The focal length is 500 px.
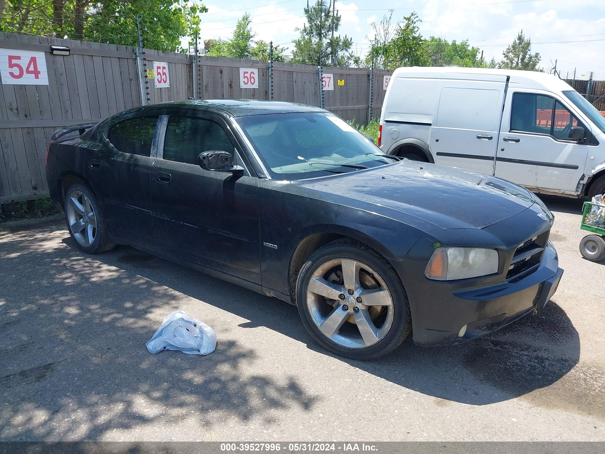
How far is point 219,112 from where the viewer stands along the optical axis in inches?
171

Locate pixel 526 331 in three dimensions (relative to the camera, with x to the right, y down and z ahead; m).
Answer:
(1.75, 0.82, 3.93)

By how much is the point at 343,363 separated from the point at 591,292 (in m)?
2.75

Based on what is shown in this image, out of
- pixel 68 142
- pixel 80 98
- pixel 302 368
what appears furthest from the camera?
pixel 80 98

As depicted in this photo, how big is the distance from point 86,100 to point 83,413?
638cm

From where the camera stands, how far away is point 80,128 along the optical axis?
20.6 feet

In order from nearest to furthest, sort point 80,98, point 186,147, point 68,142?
point 186,147 → point 68,142 → point 80,98

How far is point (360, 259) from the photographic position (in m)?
3.29

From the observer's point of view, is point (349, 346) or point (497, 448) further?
point (349, 346)

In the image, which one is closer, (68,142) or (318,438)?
(318,438)

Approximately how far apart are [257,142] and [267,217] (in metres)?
0.72

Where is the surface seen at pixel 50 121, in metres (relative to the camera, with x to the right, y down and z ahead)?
(-3.84, -1.61, 7.66)

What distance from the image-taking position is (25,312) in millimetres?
4262

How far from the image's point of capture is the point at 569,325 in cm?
406

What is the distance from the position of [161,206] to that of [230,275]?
987 millimetres

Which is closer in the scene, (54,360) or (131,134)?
(54,360)

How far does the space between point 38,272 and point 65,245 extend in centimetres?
96

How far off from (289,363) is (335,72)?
12408mm

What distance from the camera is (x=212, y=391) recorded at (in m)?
3.15

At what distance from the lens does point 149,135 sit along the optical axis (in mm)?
4852

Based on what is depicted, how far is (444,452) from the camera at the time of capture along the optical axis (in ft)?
8.63

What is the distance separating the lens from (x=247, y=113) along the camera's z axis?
4395 mm

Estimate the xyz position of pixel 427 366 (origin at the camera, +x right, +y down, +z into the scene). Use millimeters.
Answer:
(866, 964, 3479)
